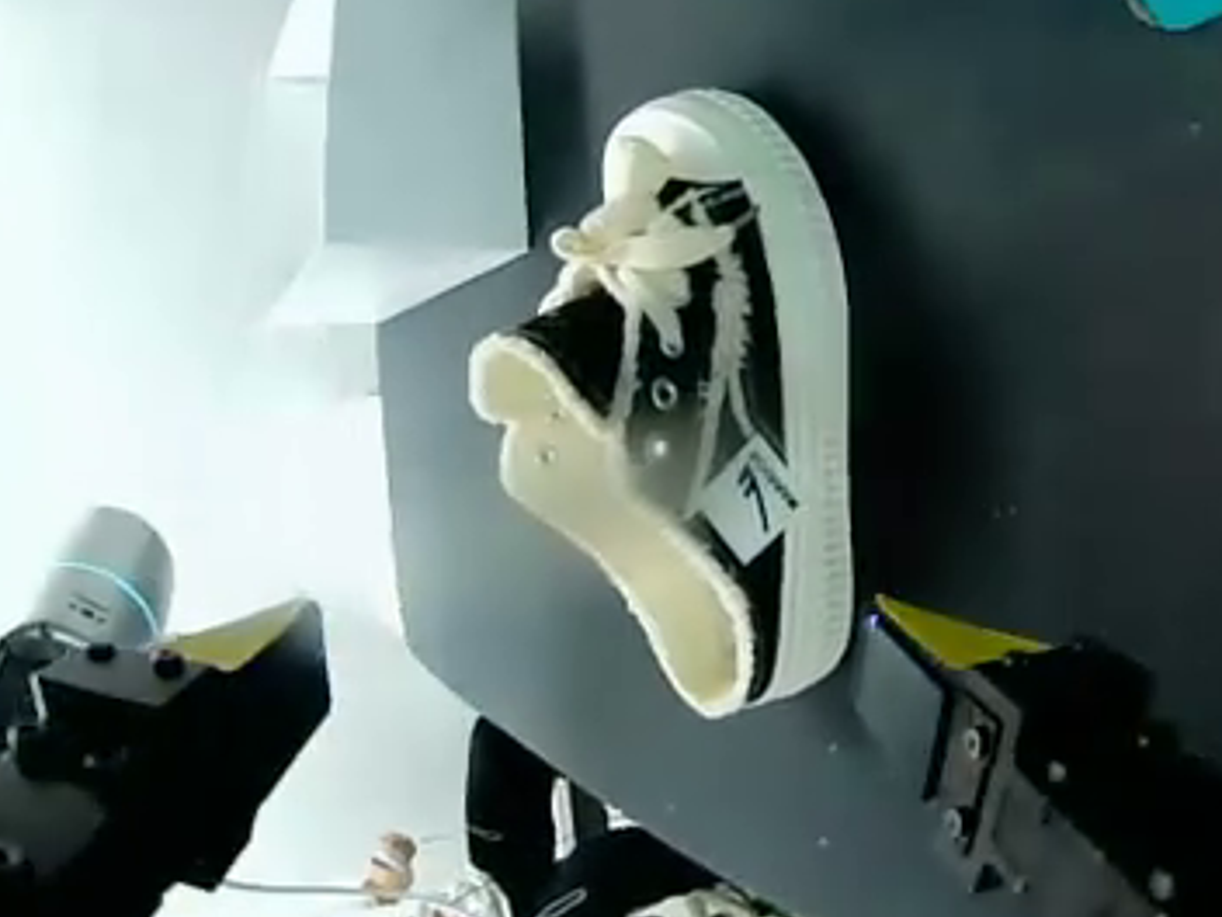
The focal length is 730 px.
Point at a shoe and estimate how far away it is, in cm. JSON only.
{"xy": [699, 418], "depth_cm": 24.5}
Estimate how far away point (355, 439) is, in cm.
159.9
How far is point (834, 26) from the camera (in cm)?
26.5
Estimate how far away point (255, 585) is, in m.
1.417
